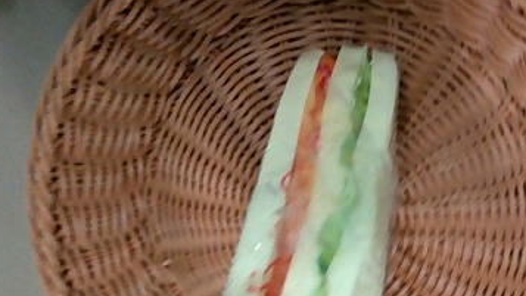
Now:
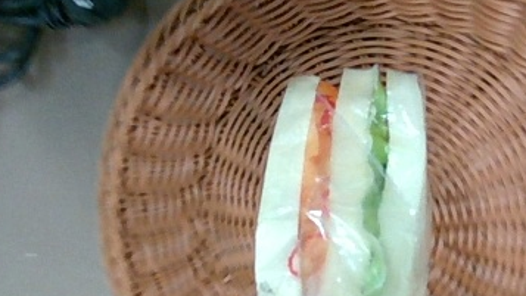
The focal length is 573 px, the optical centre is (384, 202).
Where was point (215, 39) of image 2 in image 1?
[170, 3]
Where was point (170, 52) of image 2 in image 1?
[118, 12]
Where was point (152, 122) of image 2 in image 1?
[94, 87]
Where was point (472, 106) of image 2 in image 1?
[440, 104]
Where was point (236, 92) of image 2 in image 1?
[192, 63]
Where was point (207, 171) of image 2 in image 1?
[153, 146]
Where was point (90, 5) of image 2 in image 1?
out of view
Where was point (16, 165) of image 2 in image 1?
out of view
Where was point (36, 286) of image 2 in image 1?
out of view
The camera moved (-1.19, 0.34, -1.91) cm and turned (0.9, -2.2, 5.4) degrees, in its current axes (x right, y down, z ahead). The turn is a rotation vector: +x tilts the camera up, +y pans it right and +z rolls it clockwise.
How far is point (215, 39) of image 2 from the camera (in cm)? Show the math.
In image 1: (170, 3)
Lens distortion: small
Without the rotation = (170, 3) rotated by (-0.9, 2.2, -5.4) degrees = (179, 35)
Disparity in x = 179 − 215 = -36 px
Pixels from centre = 179 − 384 = -205 px
Depth = (focal length × move right − pixels from centre × move ahead) ÷ disparity = (573 × (-1.19) − (-205) × (-1.91)) ÷ (-36) = (-681.87 − 391.55) ÷ (-36) = -1073.42 ÷ (-36) = 29.8 cm
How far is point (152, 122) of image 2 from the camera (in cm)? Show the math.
In image 1: (94, 87)
Lens distortion: small
Without the rotation = (94, 87) rotated by (-0.9, 2.2, -5.4) degrees = (113, 125)
Disparity in x = 113 − 152 = -39 px
Pixels from centre = 113 − 384 = -271 px
Depth = (focal length × move right − pixels from centre × move ahead) ÷ disparity = (573 × (-1.19) − (-271) × (-1.91)) ÷ (-39) = (-681.87 − 517.61) ÷ (-39) = -1199.48 ÷ (-39) = 30.8 cm
